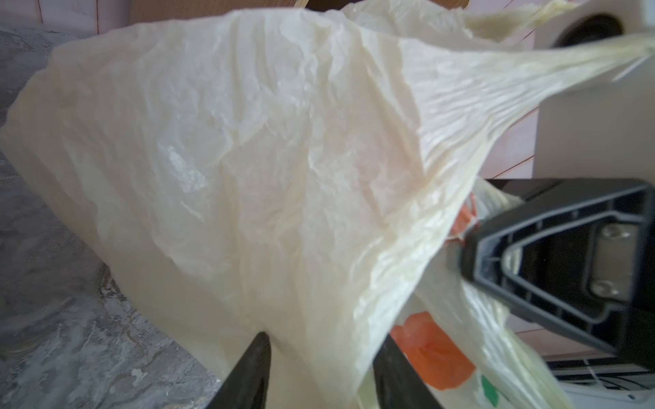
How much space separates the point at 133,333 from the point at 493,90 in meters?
0.336

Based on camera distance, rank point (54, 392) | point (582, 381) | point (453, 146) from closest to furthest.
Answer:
point (453, 146) → point (54, 392) → point (582, 381)

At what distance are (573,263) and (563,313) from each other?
0.81 inches

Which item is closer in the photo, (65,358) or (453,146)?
(453,146)

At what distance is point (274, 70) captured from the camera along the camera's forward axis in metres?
0.079

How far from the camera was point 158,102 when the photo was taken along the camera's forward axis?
8.4 cm

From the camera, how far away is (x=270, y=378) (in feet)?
0.278

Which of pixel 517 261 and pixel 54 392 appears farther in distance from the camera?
pixel 54 392

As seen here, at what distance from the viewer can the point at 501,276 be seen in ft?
0.264

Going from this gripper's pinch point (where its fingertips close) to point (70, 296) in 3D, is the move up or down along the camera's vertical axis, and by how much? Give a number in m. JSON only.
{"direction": "down", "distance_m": 0.026}

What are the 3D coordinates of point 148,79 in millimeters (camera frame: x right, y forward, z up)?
(-63, 84, 45)

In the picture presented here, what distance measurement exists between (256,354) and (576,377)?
796 mm

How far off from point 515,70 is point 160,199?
127mm

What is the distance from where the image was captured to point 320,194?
69mm

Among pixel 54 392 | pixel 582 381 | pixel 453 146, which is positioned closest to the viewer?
pixel 453 146

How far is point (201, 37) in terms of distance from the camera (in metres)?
0.084

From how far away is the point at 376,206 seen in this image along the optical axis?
68mm

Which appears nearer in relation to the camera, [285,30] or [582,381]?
[285,30]

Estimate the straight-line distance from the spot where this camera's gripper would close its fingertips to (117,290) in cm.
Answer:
26.6

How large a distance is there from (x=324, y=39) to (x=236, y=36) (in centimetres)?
3.3

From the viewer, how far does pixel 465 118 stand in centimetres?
6.9

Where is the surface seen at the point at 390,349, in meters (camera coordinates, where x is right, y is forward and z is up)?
(0.024, 0.078, -0.044)

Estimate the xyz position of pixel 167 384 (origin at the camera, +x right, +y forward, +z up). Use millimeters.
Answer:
(-159, 237, -168)

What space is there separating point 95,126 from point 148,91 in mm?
27

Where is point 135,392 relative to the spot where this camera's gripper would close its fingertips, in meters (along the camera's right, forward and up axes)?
(-0.178, 0.126, -0.112)

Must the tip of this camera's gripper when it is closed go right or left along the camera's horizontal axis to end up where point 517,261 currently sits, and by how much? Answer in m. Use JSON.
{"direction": "right", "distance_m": 0.072}

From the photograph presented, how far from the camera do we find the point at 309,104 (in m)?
0.077
